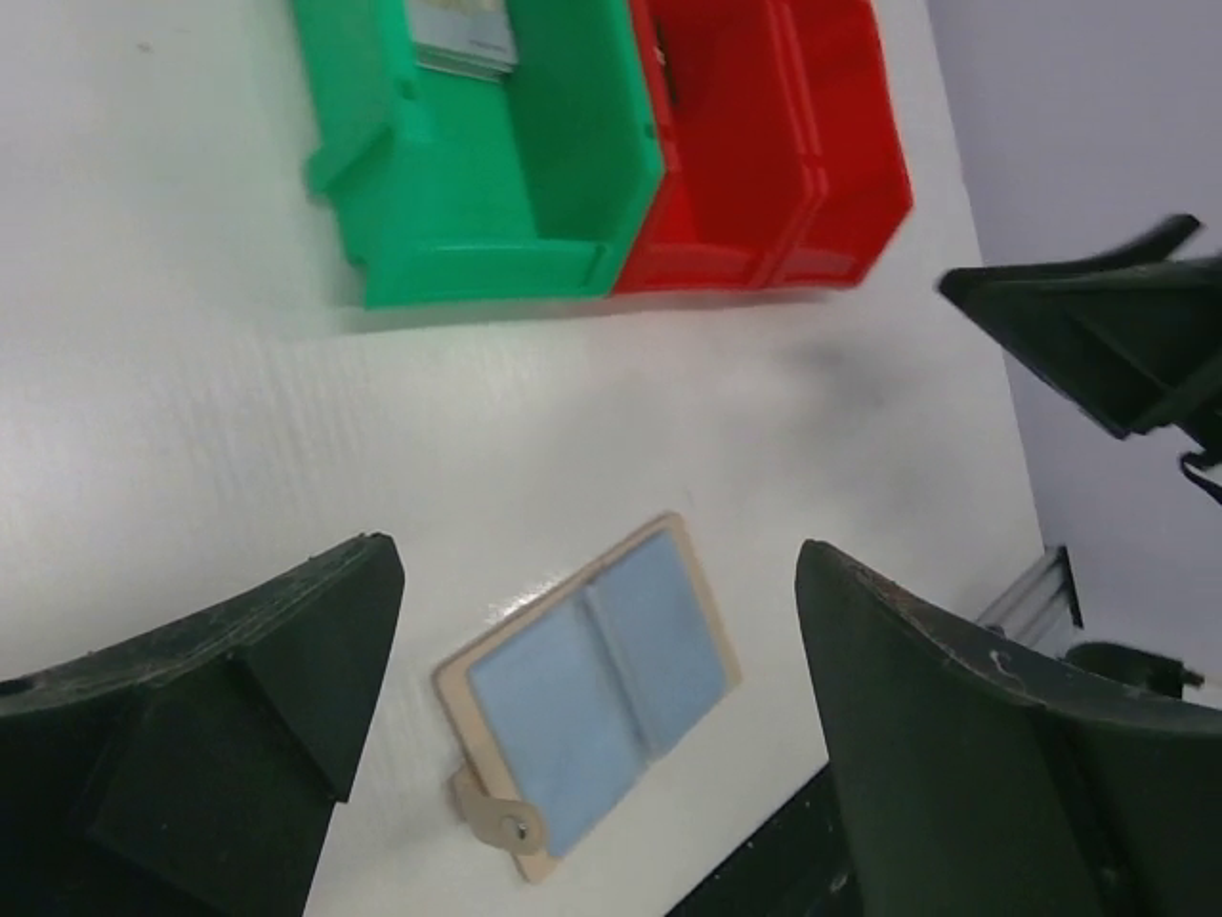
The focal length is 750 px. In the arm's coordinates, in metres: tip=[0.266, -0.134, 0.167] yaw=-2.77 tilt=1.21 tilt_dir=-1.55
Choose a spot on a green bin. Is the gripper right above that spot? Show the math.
Green bin: pixel (472, 190)
Spot straight below the gripper: (306, 568)
Offset right in the picture ~ 0.058 m
Offset up in the picture ~ 0.172 m
Picture right, in the arm's axes = (cos(yaw), sin(yaw)) = (cos(-2.77), sin(-2.77)) = (-0.932, -0.363)
Picture up, in the arm's axes = (-sin(yaw), cos(yaw)) = (0.363, -0.932)
Move = offset right * picture right + offset up * picture up = 0.058 * (-0.932, -0.363) + 0.172 * (0.363, -0.932) = (0.008, -0.181) m
New position = tip + move = (0.266, -0.134) + (0.008, -0.181) = (0.274, -0.315) m
Length of the move = sqrt(0.008**2 + (-0.181)**2) = 0.181 m
Lined up (within 0.02 m)? 0.181 >= 0.02, so no
